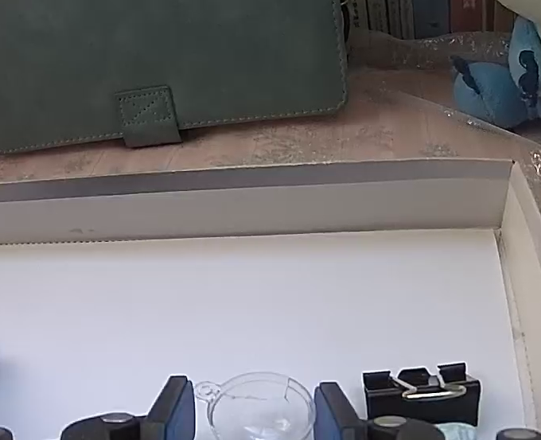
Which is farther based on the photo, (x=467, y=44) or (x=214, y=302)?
(x=467, y=44)

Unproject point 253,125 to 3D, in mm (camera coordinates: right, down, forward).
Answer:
(-9, -50, 312)

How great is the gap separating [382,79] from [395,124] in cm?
4.4

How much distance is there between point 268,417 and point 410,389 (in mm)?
45

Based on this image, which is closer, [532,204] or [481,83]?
[532,204]

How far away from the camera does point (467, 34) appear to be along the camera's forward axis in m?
0.313

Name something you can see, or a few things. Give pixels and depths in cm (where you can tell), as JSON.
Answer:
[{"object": "black binder clip", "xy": [421, 395], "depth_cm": 15.8}, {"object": "clear plastic half-dome", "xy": [260, 414]}]

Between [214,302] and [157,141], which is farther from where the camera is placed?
[157,141]

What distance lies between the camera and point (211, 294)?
0.220 meters

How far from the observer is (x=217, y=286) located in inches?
8.76

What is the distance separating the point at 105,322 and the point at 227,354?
52mm

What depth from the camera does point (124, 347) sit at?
0.677ft

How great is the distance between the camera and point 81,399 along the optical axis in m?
0.190

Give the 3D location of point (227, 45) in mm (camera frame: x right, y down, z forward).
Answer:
(-21, -87, 287)

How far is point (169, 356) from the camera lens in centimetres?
20.1

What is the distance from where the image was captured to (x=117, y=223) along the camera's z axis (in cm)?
24.6

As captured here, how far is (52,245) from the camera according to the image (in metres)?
0.255
